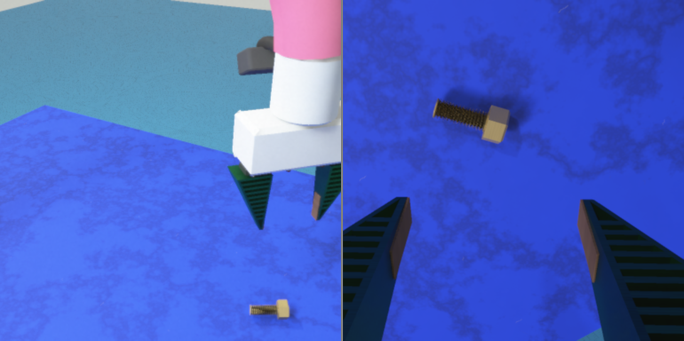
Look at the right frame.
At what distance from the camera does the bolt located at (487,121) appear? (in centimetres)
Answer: 24.8
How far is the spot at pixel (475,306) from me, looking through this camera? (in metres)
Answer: 0.331
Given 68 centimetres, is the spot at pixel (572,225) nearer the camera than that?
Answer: Yes.
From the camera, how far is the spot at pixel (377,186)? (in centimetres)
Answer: 28.3
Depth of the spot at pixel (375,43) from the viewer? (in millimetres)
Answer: 242
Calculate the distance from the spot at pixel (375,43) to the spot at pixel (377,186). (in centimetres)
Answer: 9.2
